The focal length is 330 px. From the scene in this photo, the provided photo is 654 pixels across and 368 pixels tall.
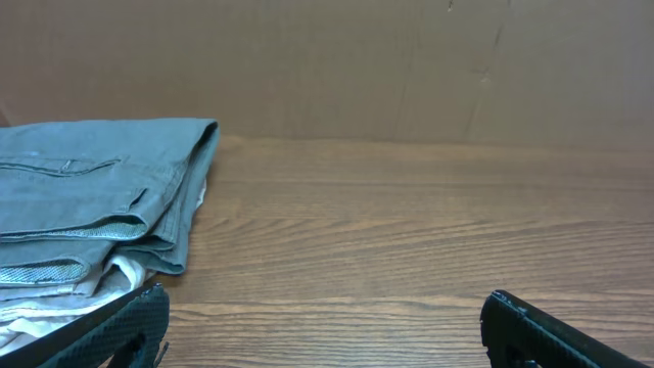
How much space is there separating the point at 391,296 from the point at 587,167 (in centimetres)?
53.6

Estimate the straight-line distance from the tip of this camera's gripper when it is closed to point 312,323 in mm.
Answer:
202

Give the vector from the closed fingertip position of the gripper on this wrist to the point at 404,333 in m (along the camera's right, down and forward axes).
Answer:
(0.064, 0.091, 0.183)

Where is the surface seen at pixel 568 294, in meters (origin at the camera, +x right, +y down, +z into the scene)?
(0.243, 0.111, 0.332)

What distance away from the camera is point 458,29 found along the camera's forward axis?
1.756 feet

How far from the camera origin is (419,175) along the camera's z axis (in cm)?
52.8

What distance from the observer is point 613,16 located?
1.798 feet

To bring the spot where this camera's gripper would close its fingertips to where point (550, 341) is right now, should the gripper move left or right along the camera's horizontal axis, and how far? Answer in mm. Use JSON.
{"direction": "right", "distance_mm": 47}

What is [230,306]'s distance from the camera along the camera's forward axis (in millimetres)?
287

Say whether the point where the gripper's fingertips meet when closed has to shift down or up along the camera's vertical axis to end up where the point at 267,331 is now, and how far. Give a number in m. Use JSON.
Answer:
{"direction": "down", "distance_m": 0.086}

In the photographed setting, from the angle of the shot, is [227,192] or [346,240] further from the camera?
[227,192]

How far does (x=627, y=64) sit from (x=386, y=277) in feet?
2.082

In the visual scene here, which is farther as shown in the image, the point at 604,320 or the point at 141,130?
the point at 141,130

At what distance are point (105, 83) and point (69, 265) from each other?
1.335 feet

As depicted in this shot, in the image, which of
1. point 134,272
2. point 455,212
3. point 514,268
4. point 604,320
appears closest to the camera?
point 134,272

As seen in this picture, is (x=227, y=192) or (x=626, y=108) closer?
(x=227, y=192)

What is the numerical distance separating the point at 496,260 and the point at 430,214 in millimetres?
97

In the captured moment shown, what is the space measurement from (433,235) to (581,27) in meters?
0.471

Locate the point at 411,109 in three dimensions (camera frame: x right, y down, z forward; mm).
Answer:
(151, -137, 606)

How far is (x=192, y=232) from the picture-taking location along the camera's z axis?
36.4cm

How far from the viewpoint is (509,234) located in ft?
1.345

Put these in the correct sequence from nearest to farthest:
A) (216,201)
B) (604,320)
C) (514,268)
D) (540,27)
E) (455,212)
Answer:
(604,320) → (514,268) → (216,201) → (455,212) → (540,27)

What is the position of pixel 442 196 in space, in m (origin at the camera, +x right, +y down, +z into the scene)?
(0.165, 0.017, 0.477)

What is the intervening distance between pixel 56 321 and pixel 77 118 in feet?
1.441

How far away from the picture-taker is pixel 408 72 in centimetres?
56.6

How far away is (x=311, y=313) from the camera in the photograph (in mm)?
288

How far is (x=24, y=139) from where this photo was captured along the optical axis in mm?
352
